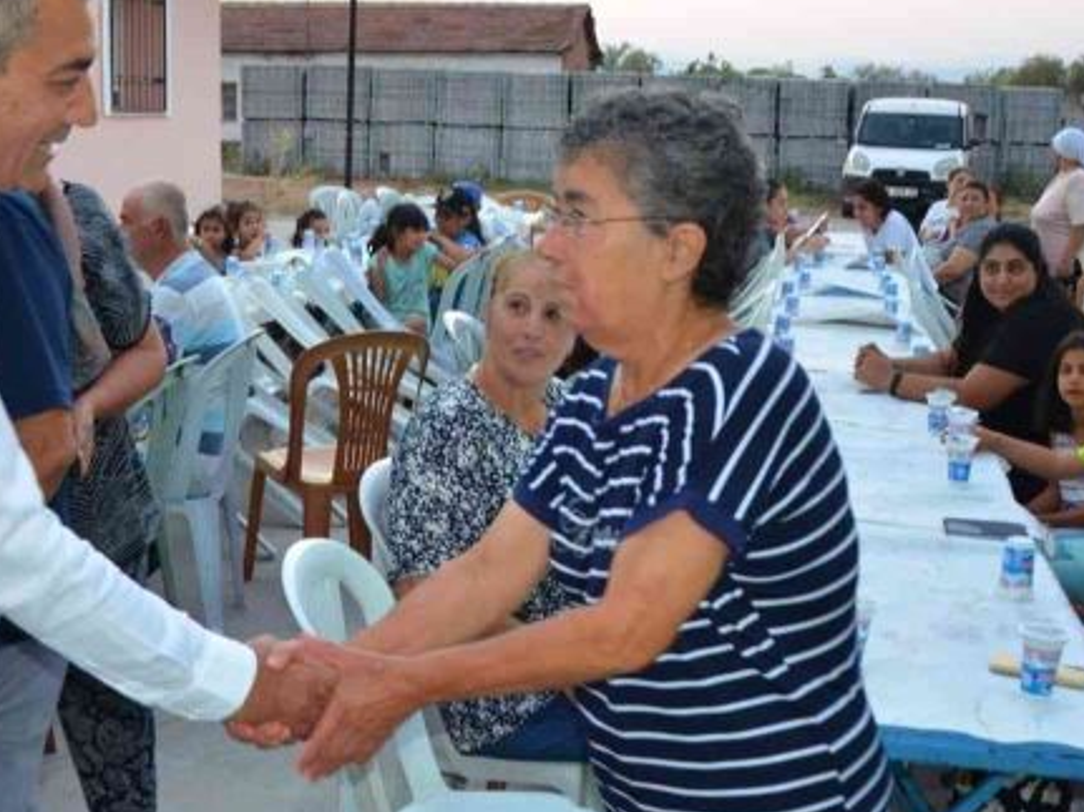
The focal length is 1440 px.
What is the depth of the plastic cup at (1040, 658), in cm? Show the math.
Edge pixels: (1042, 620), (1040, 695)
Physical span ≈ 13.4 cm
Span in the image = sqrt((1042 - 1040)^2 + (695 - 620)^2) = 75 px
Distance from the camera = focal length * physical span / span in the image = 1440 * 13.4 / 75 = 257.3 cm
